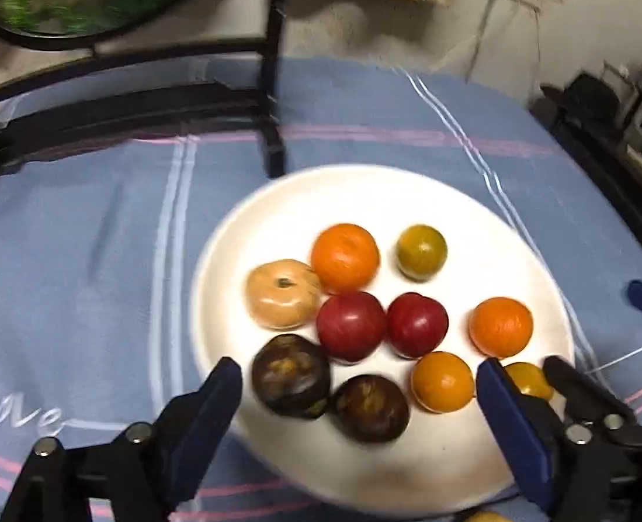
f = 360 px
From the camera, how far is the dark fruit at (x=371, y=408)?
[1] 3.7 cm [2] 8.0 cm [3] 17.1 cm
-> 3
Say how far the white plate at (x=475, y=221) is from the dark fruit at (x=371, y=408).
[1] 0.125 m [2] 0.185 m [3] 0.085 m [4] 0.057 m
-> 2
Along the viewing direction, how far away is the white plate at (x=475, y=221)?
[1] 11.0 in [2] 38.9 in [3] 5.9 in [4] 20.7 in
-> 1
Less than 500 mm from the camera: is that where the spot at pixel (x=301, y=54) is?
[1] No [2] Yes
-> 1
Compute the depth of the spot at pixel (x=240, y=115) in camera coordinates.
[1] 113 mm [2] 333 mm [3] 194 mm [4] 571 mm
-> 2
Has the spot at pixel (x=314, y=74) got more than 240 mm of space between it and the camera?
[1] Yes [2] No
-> 1
